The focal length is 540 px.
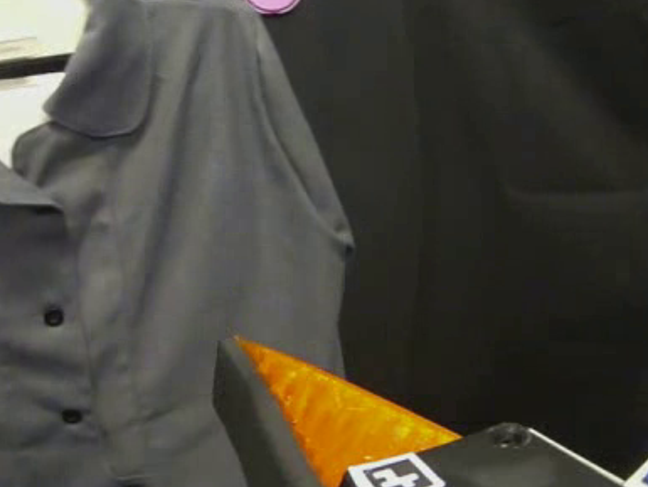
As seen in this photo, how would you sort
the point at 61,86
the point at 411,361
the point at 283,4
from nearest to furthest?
the point at 61,86 → the point at 283,4 → the point at 411,361

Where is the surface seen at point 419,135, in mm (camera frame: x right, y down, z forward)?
(271, -307, 1439)

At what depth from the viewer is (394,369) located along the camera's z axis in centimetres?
160.7

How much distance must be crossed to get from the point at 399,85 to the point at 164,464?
1.159 metres

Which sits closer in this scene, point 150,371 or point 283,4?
point 150,371

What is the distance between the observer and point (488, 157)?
1321 mm

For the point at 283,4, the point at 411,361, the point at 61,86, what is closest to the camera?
the point at 61,86

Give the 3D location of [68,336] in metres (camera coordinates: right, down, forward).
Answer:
(-0.187, 0.089, 0.383)

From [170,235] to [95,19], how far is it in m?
0.205

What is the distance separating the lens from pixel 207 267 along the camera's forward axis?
1.432ft

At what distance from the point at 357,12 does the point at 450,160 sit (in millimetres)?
486

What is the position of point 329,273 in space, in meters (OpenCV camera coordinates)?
(0.006, 0.031, 0.493)

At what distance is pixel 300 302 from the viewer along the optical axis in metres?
0.483

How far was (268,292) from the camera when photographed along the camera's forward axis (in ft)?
1.544

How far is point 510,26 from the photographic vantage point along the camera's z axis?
1.154 meters

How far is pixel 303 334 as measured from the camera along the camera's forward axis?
0.485 metres

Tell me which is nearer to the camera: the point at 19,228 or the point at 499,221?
the point at 19,228

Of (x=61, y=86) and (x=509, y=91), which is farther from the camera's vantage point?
(x=509, y=91)

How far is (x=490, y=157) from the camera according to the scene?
131.6cm

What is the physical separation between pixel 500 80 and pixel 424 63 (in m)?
0.225

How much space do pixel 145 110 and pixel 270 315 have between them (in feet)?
0.744

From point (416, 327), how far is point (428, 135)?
62.7 cm

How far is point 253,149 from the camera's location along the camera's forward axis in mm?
455
